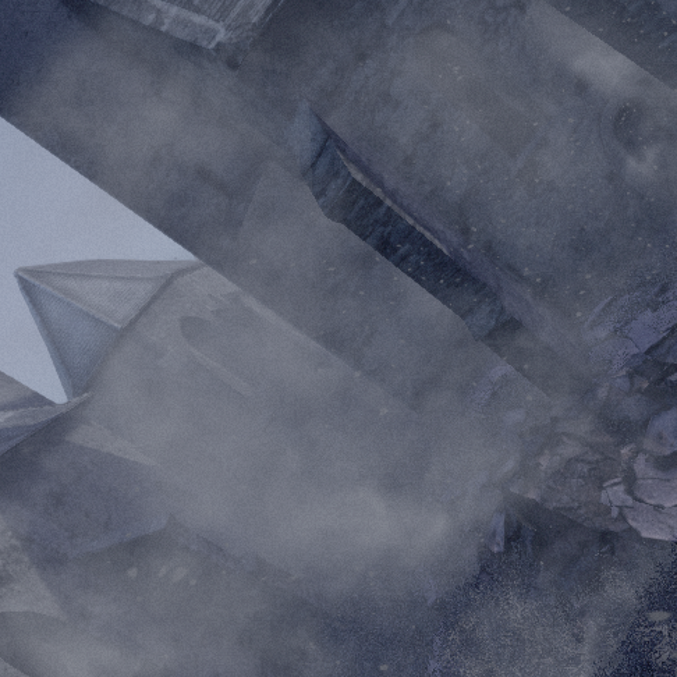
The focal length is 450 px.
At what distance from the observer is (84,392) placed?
46.6 feet

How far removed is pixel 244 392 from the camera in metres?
15.4

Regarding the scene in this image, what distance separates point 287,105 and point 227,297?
1288cm

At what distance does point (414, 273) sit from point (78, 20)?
791 centimetres

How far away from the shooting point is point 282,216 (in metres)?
9.10

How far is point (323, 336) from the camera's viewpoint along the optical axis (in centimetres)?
946

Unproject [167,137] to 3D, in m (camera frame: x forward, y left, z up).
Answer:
(8.56, 3.33, 3.93)

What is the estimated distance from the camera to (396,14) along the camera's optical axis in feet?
22.5

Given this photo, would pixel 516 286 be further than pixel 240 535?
No

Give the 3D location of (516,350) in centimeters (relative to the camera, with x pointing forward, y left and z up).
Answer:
(663, -260, -17)

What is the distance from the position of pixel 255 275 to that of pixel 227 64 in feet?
12.6

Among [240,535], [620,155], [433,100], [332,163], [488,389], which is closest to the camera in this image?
[332,163]

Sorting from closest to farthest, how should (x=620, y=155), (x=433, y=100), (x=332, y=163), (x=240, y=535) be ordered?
(x=332, y=163)
(x=433, y=100)
(x=620, y=155)
(x=240, y=535)

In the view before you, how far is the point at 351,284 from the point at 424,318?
5.86ft

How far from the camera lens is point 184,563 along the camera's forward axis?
8.09 meters

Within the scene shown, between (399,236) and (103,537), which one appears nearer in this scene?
(399,236)

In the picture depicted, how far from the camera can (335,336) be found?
374 inches

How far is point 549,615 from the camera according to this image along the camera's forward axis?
523 cm

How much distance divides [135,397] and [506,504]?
40.7 feet

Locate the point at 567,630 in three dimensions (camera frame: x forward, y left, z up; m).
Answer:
(5.12, -2.57, -3.28)

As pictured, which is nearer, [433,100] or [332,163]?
[332,163]

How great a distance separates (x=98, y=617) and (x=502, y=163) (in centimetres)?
981

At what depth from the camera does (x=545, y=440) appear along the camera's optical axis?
638 centimetres
